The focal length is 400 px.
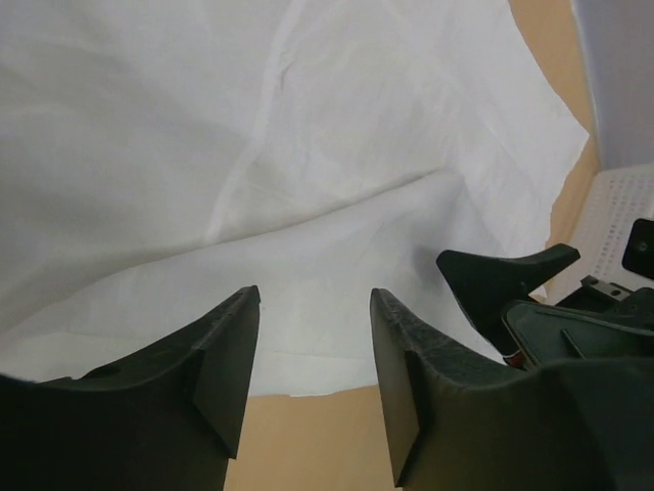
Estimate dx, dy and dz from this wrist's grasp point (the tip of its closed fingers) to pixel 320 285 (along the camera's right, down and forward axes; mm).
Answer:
(-1, 7, 118)

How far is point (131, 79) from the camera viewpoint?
0.17 m

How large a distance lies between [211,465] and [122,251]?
0.12 metres

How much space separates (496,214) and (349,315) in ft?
0.80

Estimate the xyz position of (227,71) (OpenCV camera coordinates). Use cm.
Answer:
(-5.0, -8.7, 19.2)

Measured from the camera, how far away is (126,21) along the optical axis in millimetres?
160

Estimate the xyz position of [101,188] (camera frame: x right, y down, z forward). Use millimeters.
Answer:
(-96, -26, 167)

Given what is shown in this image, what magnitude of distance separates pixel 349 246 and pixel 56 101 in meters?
0.18

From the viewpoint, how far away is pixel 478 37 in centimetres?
33.9

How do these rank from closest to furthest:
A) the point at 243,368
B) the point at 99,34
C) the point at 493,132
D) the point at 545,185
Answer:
the point at 243,368, the point at 99,34, the point at 493,132, the point at 545,185

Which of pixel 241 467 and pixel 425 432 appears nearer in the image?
pixel 425 432

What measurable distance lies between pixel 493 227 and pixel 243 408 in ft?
1.28

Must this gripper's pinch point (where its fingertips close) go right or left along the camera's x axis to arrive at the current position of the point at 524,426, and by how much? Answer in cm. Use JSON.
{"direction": "right", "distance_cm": 2.6}

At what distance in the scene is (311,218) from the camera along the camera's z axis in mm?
250

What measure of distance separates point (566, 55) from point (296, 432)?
1.772 ft

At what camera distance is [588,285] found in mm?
298

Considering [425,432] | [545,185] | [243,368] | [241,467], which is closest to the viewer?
[425,432]

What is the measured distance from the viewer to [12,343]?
15.4cm

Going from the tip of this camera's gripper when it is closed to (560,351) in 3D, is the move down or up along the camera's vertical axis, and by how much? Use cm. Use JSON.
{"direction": "down", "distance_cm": 3.8}

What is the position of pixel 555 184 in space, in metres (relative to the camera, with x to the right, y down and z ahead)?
(0.320, -0.095, 0.564)

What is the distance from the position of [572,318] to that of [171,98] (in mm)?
231

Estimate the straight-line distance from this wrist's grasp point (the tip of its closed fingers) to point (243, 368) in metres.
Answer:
0.04

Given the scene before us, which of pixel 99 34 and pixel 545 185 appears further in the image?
pixel 545 185

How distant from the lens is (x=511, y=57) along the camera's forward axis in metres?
0.39

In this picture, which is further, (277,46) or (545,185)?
(545,185)

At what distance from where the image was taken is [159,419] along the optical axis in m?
0.06

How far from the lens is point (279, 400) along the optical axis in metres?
0.28
